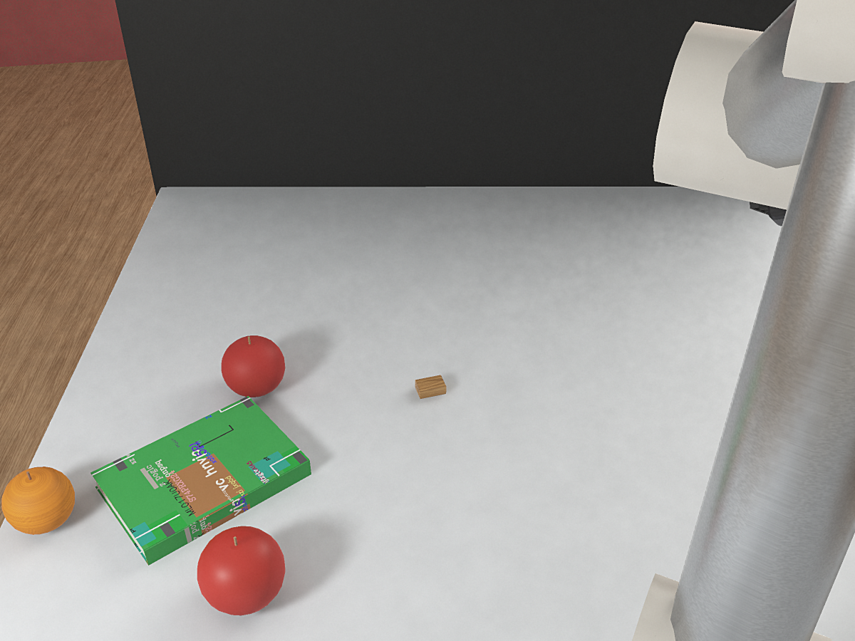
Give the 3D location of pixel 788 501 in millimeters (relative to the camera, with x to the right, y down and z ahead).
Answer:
(193, 96, 474)

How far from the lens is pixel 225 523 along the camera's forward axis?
94.2 cm

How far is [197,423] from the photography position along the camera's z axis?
102.8 centimetres

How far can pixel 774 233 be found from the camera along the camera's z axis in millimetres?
1400

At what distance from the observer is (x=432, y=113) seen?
1.435 metres

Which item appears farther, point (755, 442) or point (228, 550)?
point (228, 550)

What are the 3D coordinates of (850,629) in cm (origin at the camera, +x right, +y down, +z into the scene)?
(40.1, 29.3, 84.2)

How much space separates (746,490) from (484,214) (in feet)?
3.260

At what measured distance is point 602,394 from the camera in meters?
1.103

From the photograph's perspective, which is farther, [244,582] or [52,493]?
[52,493]

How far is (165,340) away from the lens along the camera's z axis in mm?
1187

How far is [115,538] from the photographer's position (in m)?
0.927

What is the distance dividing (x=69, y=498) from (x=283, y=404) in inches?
10.65

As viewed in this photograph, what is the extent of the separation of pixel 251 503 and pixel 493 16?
813 millimetres

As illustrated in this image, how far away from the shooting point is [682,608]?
56.6 centimetres

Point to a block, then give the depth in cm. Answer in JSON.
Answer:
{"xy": [430, 387], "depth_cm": 109.1}

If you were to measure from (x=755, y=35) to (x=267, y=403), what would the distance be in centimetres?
71.9

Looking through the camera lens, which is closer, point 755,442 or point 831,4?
point 831,4
